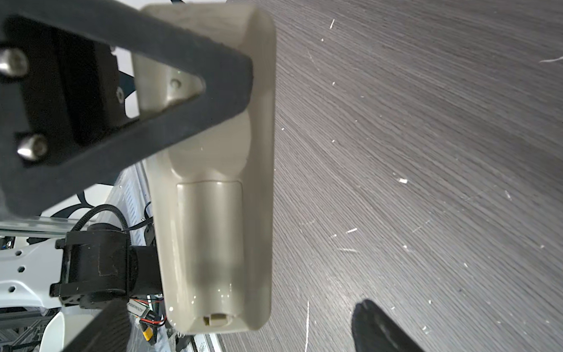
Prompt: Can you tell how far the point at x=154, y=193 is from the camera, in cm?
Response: 10.2 cm

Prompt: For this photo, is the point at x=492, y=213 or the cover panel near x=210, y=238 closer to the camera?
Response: The cover panel near x=210, y=238

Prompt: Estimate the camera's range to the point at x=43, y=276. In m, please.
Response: 0.276 m

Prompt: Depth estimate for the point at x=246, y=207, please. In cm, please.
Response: 10.6 cm

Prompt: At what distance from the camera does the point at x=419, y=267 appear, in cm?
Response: 22.7 cm

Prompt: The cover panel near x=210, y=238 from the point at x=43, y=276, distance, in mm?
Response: 292 mm

